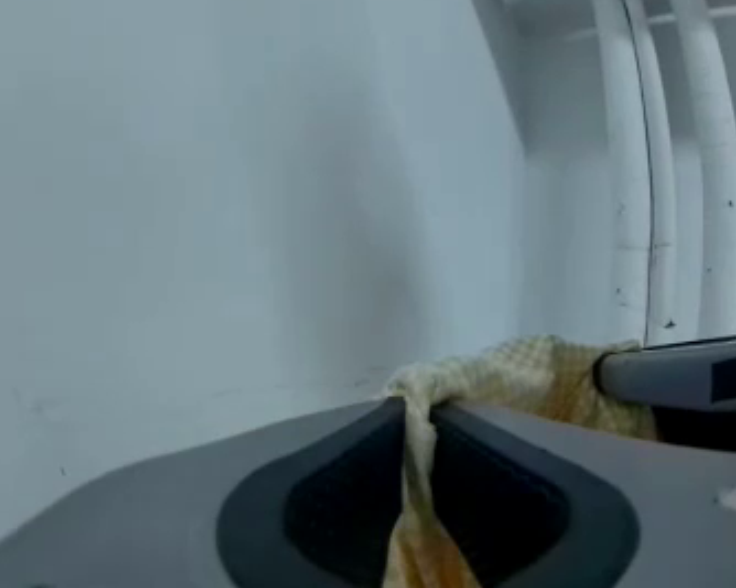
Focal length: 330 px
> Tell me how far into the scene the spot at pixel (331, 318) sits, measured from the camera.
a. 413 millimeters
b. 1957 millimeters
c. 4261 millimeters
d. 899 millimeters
a
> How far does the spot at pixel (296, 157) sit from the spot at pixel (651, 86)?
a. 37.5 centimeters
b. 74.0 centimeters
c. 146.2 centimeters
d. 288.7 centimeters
b
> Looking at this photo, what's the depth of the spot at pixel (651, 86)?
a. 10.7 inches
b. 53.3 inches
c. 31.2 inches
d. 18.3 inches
d
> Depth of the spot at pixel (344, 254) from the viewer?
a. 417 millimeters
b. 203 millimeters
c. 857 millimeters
a
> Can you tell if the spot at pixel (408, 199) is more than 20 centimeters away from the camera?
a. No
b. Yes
b
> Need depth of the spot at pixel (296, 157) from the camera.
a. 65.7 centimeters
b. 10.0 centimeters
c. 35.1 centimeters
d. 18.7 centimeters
c
